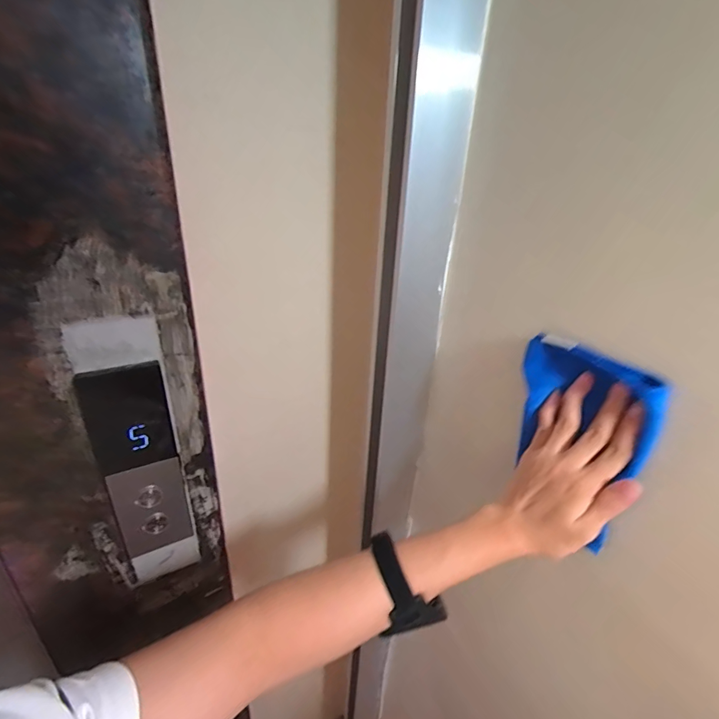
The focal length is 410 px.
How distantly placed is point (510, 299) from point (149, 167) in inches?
17.39

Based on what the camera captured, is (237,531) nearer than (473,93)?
No

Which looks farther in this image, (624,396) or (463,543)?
(463,543)

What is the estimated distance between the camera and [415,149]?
40.8cm

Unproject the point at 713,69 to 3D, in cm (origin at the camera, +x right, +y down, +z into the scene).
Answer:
(37.9, -31.1, 43.3)

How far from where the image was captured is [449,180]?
440mm

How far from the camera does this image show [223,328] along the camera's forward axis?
560 millimetres

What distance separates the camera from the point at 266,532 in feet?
2.506

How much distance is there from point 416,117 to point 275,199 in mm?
211

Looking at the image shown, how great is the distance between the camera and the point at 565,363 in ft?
1.205

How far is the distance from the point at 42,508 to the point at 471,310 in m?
0.580

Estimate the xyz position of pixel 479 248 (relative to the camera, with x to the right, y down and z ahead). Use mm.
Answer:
(146, -134, 491)

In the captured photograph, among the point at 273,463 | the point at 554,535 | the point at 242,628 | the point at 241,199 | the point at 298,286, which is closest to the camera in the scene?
the point at 242,628

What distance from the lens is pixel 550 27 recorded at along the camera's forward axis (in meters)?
0.410

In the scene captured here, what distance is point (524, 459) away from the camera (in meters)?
0.399

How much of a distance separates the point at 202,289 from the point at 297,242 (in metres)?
0.145

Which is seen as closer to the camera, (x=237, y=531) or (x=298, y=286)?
(x=298, y=286)

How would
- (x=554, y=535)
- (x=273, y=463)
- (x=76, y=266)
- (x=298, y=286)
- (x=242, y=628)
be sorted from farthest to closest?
(x=273, y=463) > (x=298, y=286) > (x=76, y=266) > (x=554, y=535) > (x=242, y=628)

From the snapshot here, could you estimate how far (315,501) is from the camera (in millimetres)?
799

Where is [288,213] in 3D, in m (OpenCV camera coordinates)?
(-0.095, -0.194, 0.541)

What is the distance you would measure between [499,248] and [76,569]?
0.689 metres

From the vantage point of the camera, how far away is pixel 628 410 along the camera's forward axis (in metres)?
0.331
